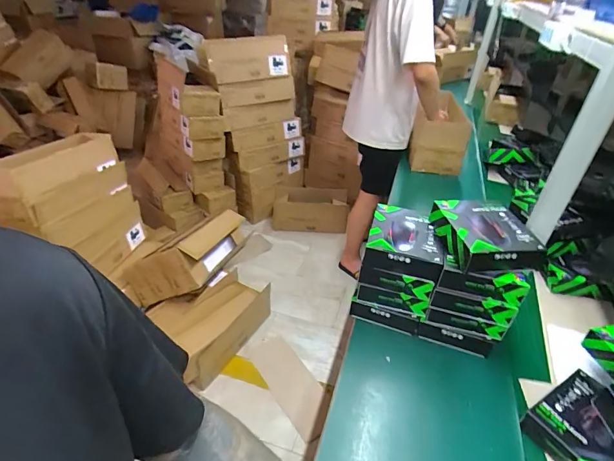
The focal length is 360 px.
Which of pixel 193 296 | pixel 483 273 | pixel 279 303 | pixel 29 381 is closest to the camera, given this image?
pixel 29 381

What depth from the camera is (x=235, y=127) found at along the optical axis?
194.5 cm

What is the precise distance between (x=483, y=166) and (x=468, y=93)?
934 mm

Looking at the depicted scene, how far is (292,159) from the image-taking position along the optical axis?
2.264 metres

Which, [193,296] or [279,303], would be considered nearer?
[193,296]

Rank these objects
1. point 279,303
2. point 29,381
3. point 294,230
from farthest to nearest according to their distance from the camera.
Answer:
point 294,230 > point 279,303 > point 29,381

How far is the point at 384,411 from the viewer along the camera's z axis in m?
0.693

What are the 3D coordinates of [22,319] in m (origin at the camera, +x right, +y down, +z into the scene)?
(-0.143, 0.045, 0.183)

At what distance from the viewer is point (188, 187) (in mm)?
2077

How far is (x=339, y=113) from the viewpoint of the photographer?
6.748 ft

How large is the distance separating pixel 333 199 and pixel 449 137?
98.5cm

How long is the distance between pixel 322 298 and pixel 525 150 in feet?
3.595

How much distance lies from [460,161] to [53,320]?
1505 mm

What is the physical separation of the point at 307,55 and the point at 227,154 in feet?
2.459

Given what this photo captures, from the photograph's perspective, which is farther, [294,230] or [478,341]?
[294,230]

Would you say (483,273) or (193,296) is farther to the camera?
(193,296)

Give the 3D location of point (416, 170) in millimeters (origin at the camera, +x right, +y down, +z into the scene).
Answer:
(456, -249, 1519)

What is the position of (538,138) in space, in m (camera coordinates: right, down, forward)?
(0.999, -0.396, 1.571)

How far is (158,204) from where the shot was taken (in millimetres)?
2147

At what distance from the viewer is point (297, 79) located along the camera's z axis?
2.390 meters

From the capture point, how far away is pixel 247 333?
1.591 meters

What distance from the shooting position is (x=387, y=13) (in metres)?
1.243

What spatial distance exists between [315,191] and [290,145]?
34.2 centimetres
